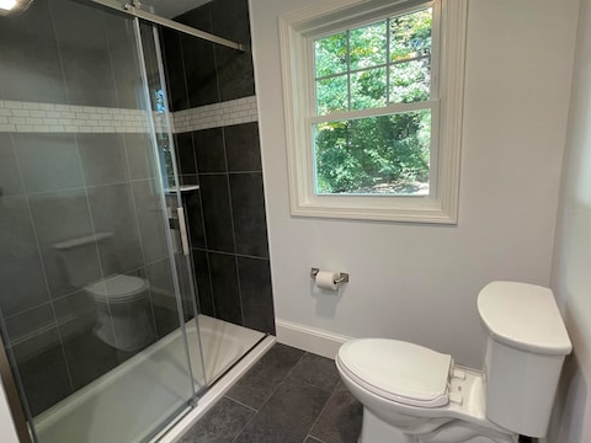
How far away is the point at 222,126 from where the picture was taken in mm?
2046

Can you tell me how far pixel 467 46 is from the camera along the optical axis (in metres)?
1.36

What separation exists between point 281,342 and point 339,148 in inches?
55.0

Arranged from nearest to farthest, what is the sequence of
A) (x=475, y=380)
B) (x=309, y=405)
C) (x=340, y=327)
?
(x=475, y=380) → (x=309, y=405) → (x=340, y=327)

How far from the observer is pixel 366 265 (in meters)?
1.80

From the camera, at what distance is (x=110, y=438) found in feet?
4.70

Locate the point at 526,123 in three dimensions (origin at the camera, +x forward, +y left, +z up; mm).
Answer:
(1322, -930, 398)

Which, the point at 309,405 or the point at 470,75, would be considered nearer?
the point at 470,75

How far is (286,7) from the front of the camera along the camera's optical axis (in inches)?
65.9

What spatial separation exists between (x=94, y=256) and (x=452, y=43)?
2.08m

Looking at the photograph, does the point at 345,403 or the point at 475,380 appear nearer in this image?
the point at 475,380

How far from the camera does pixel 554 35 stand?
4.00 feet

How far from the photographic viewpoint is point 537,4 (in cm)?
122

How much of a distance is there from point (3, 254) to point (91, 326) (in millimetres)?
653

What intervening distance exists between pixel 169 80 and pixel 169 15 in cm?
42

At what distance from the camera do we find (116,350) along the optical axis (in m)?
1.78

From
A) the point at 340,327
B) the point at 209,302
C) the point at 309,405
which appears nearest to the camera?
the point at 309,405

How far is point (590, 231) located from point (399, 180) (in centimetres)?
87

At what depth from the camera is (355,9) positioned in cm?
156

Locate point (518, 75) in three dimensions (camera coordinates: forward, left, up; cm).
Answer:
(130, -89, 58)

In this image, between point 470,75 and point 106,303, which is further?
point 106,303

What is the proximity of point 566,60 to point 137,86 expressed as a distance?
184 cm

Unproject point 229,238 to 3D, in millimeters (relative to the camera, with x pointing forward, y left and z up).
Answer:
(2231, 496, -122)
